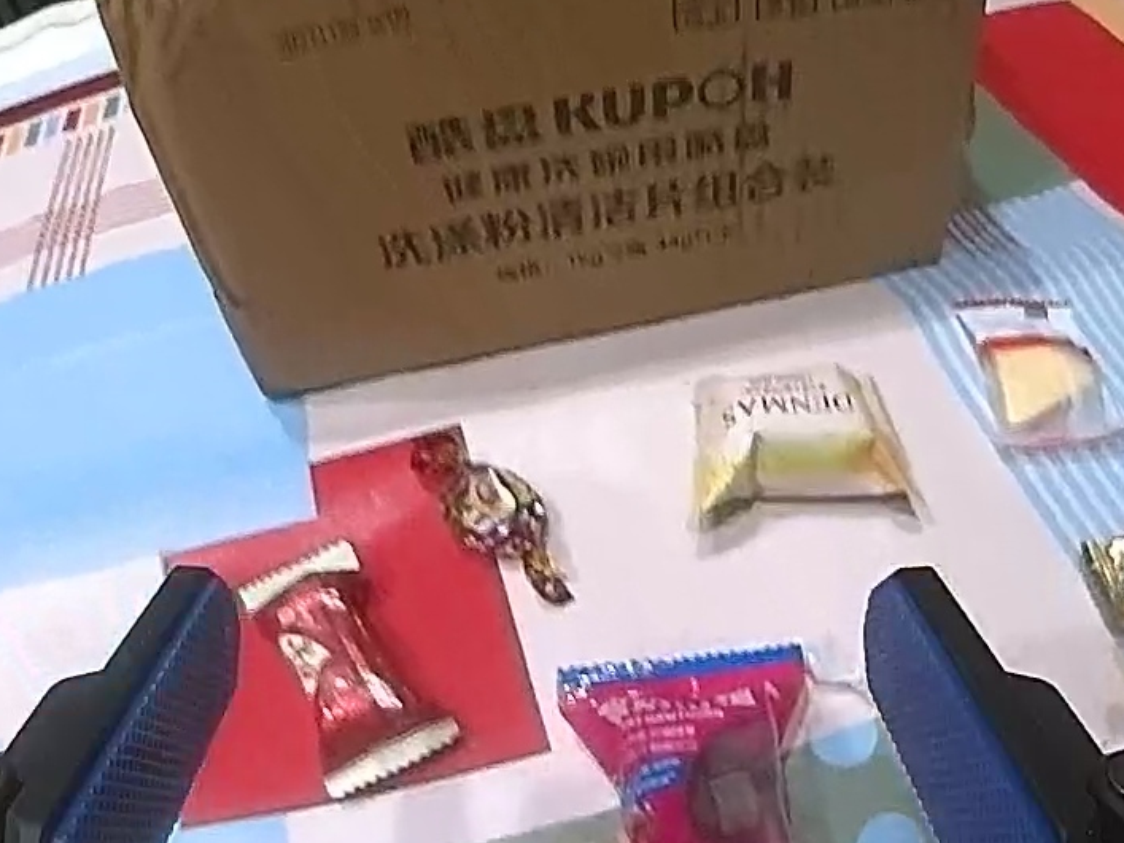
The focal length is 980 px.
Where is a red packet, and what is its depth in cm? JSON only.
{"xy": [700, 792], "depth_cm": 18.0}
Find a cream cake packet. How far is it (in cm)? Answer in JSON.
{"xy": [795, 450], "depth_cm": 24.3}
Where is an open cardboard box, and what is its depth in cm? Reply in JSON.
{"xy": [565, 69], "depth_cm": 23.9}
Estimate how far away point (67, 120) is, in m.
0.48
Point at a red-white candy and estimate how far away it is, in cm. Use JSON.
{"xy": [350, 689], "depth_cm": 21.7}
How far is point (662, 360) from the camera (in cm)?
30.3
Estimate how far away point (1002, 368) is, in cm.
27.3
